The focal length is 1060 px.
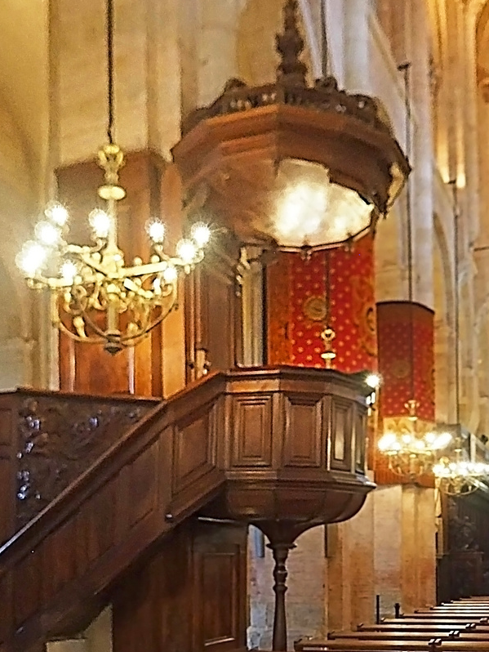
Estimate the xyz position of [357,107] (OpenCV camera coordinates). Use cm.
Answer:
(84, -161, 789)

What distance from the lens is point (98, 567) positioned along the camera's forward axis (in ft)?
20.9

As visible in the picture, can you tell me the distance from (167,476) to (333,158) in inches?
111

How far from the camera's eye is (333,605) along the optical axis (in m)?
12.8

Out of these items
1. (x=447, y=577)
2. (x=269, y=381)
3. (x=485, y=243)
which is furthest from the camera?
(x=485, y=243)

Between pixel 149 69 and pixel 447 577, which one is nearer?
pixel 149 69

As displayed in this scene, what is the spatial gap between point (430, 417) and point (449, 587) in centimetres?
401

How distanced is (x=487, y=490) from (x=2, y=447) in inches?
696

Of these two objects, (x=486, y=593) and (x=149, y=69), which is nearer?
(x=149, y=69)

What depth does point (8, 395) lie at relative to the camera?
6396mm

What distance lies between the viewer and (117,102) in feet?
27.1

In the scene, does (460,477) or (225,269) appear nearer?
(225,269)

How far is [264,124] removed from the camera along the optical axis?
766 cm

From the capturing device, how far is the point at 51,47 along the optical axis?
28.6ft

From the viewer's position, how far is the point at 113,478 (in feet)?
21.3

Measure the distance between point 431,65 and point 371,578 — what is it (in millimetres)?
11064

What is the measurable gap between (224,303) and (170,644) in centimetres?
301

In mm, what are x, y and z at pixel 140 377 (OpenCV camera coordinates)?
(-770, 382, 7826)

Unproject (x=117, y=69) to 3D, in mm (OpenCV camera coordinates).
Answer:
(-977, -1976, 8260)

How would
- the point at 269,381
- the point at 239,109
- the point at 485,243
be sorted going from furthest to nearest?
the point at 485,243, the point at 239,109, the point at 269,381

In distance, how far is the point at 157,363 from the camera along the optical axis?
7.89 m

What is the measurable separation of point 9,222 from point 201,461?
7257 mm

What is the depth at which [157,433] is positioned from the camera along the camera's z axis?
6.53 meters
